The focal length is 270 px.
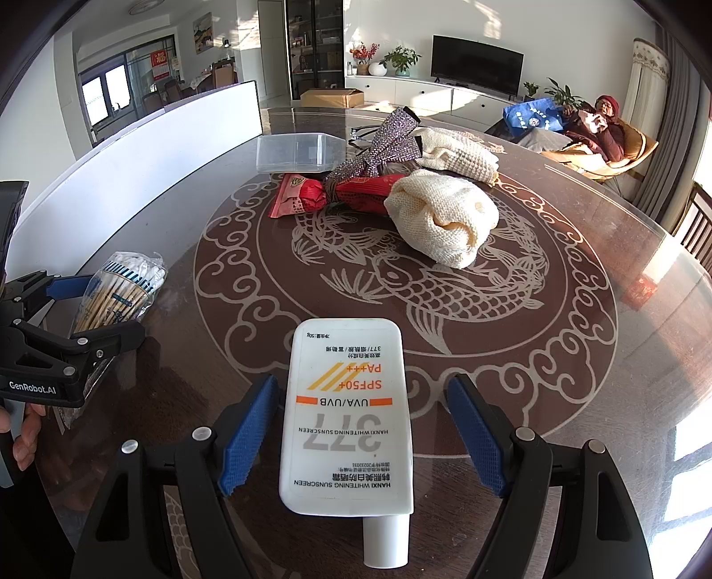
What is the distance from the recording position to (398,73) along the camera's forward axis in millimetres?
2232

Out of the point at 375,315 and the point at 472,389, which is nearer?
the point at 472,389

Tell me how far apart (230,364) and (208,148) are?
0.354 metres

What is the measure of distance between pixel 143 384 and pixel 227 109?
40.0 centimetres

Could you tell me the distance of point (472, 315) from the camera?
15.8cm

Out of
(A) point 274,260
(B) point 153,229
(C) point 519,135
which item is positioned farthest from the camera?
(C) point 519,135

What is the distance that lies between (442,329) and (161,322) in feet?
0.605

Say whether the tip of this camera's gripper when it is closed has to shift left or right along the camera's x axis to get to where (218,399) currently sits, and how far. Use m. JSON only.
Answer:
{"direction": "left", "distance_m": 0.076}

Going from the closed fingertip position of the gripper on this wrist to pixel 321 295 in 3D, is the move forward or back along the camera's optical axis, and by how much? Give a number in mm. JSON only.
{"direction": "forward", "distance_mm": 38}

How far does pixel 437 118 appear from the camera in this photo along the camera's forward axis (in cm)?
236.1

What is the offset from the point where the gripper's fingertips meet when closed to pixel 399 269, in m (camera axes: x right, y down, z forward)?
(0.025, -0.060, 0.052)

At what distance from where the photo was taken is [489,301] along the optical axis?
0.540 ft

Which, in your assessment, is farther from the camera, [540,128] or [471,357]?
[540,128]

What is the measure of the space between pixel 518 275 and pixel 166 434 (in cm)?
25.1

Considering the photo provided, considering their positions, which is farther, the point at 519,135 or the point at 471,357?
the point at 519,135

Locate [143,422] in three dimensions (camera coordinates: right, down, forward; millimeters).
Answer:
(-126, 68, 111)

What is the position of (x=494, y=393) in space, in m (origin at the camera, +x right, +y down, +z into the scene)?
(0.070, 0.046, 0.127)

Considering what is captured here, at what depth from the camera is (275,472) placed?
10.4 cm

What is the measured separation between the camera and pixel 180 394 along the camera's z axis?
0.124m

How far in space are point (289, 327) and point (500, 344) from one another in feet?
0.403

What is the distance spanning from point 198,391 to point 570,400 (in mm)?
213

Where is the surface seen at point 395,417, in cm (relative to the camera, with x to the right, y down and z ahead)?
(1.3, 4.1, 9.4)

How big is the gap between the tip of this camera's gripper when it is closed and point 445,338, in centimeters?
5.3

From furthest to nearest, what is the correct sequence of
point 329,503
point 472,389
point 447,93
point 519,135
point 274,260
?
point 447,93 > point 519,135 > point 274,260 > point 472,389 > point 329,503

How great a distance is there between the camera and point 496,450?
0.066m

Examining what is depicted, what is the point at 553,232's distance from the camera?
0.218 m

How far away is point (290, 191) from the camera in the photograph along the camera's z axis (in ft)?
0.679
